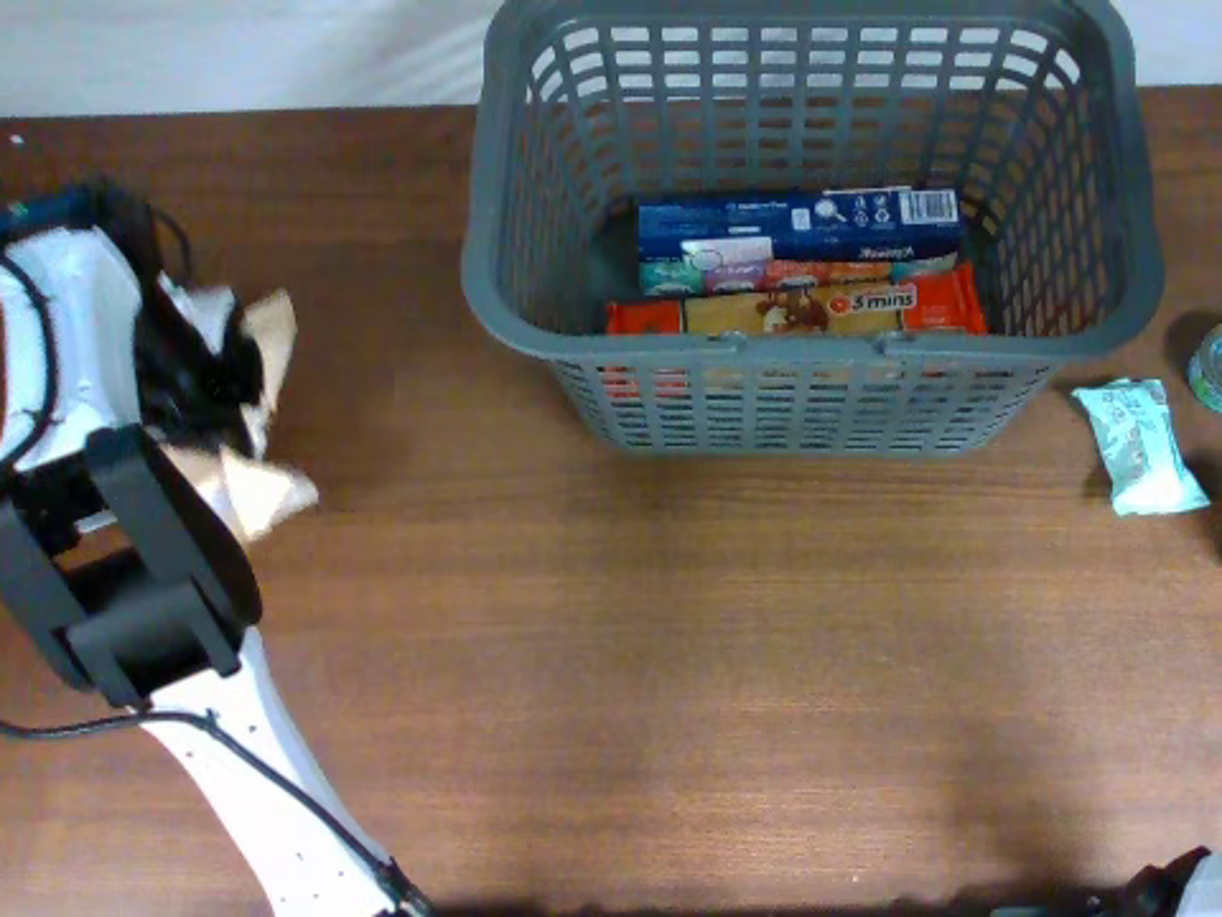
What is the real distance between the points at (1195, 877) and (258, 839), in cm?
53.3
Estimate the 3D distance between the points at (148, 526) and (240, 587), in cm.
6.1
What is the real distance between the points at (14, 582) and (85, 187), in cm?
25.6
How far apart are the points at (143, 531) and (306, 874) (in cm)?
22.3
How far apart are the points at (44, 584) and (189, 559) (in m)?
0.064
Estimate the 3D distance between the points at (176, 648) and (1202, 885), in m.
0.577
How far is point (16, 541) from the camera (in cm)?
53.7
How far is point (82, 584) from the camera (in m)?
0.572
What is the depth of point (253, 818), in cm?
62.6
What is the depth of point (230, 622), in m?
0.585
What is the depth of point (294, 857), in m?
0.640
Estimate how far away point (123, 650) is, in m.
0.571
